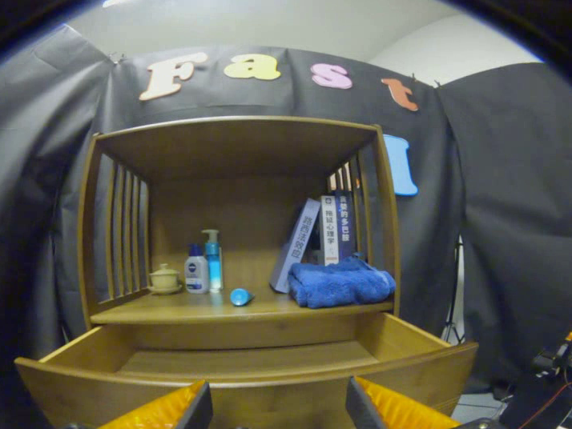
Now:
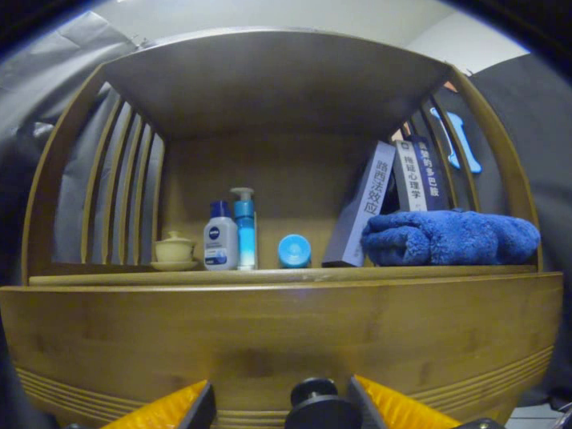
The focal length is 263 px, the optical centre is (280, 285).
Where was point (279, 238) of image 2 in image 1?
[237, 264]
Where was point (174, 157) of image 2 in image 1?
[156, 196]
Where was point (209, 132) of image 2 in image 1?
[183, 177]
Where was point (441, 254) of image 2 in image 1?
[311, 304]
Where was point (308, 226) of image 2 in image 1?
[258, 256]
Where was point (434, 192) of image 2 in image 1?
[345, 238]
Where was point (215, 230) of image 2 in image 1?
[192, 266]
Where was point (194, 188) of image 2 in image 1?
[174, 222]
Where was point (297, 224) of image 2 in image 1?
[250, 255]
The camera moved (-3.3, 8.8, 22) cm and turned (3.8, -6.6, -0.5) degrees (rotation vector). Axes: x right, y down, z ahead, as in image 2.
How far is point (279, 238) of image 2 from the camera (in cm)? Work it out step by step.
Match in image 1: (237, 264)
Lens distortion: too large to triangulate
Depth ≈ 52.5 cm
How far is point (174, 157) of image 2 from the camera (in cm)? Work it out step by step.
Match in image 1: (156, 196)
Lens distortion: too large to triangulate
Depth ≈ 50.9 cm
